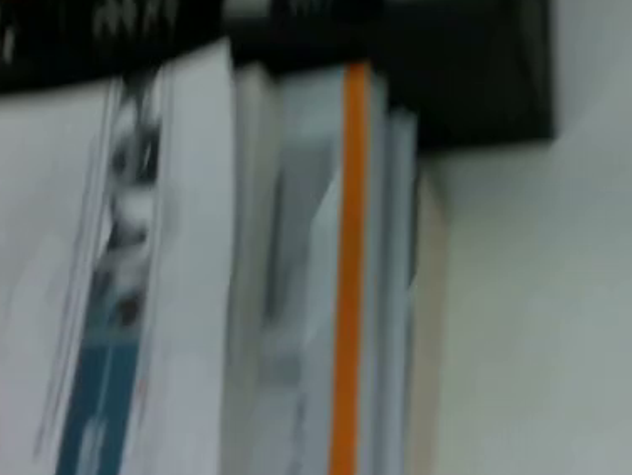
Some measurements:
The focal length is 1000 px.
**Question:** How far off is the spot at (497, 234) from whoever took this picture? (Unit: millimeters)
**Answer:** 385 millimeters

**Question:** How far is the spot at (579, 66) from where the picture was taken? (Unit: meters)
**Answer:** 0.410 meters

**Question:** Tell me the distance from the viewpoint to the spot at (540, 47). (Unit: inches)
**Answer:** 15.0 inches

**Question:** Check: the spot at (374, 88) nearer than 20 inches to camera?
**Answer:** Yes

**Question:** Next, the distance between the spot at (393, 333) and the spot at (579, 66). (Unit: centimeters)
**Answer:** 15.4 centimeters

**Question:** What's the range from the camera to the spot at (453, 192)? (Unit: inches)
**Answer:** 15.7 inches

